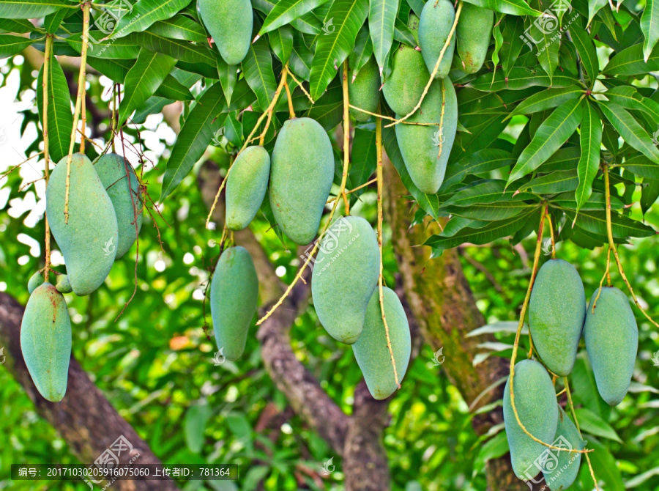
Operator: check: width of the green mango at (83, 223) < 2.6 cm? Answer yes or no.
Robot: no
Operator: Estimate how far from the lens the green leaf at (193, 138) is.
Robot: 112.7 cm
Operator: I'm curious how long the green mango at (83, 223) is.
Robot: 13.5 cm
